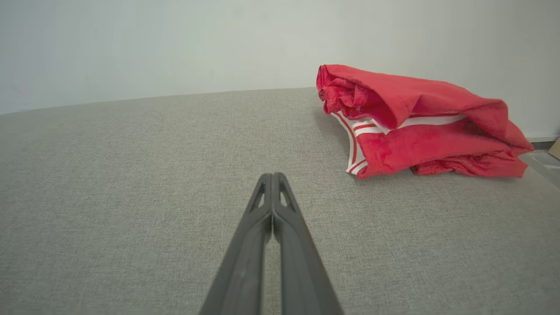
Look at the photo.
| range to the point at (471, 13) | 533 mm |
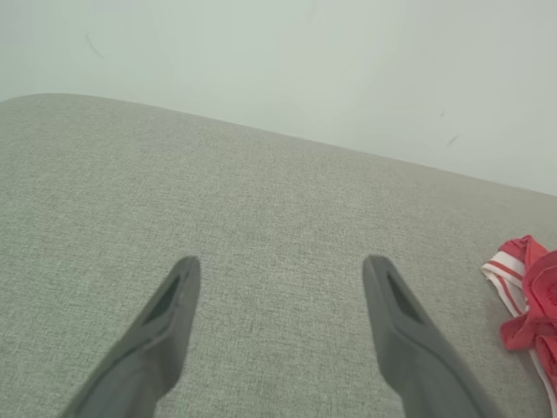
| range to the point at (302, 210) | 319 mm |
